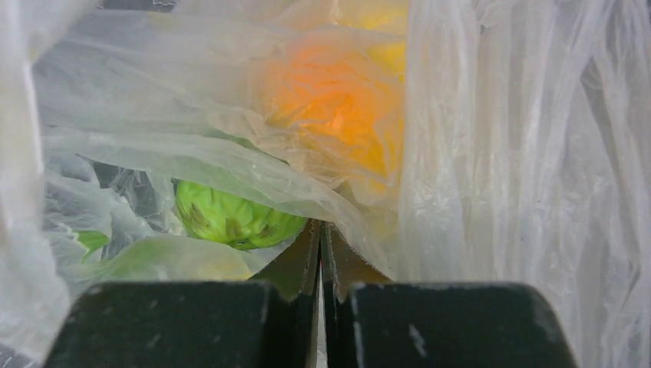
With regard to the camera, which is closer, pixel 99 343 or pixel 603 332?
pixel 99 343

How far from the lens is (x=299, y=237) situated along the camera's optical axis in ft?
0.37

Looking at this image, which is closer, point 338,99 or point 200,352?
point 200,352

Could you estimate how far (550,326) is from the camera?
3.0 centimetres

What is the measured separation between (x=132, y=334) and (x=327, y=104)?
149 millimetres

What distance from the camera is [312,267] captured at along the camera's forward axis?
0.09 metres

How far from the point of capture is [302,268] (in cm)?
8.7

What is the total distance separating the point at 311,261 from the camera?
0.09 m

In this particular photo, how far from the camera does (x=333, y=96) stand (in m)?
0.17

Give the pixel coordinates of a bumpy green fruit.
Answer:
(230,218)

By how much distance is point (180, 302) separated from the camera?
32mm

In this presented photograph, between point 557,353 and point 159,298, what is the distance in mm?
37

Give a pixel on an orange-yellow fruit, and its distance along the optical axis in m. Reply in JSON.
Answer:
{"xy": [338, 107], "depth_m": 0.166}

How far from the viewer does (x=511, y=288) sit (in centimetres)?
3.3

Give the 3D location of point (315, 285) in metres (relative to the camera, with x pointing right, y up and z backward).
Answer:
(-0.002, -0.022, -0.074)

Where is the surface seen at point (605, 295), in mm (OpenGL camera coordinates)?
(135, -53, -158)

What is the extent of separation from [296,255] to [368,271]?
0.02m
